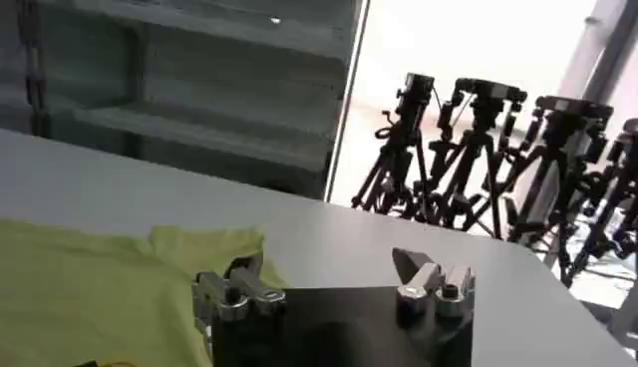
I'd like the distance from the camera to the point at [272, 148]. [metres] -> It's about 1.125 metres away.
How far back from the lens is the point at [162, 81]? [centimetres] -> Approximately 142.7 centimetres.
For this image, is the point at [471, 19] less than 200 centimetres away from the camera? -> yes
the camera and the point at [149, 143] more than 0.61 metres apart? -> yes
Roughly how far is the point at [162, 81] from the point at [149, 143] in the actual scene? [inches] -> approx 11.1 inches
